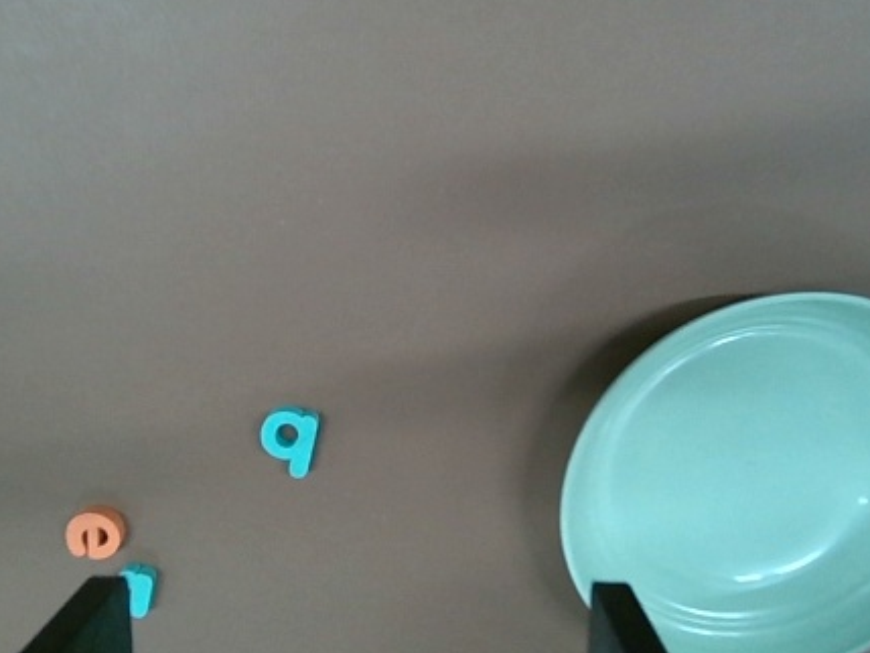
Input: Side of the mint-green plate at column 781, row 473 with respect to the end effector: left or right?
Output: right
Input: What is the depth gap between the gripper fingertips and the mint-green plate, along the approach direction only?
Output: about 0.205 m
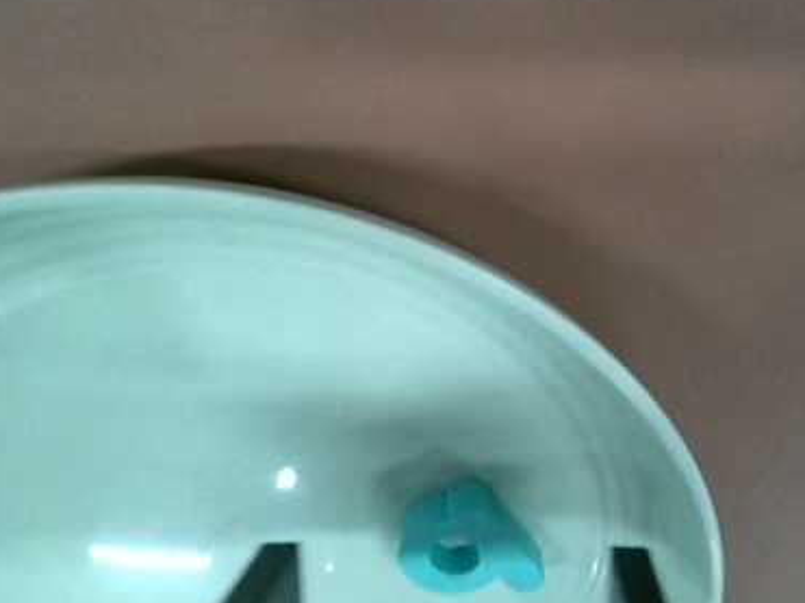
Input: Side of the mint-green plate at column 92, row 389 with respect to the end effector: left or right?
Output: left
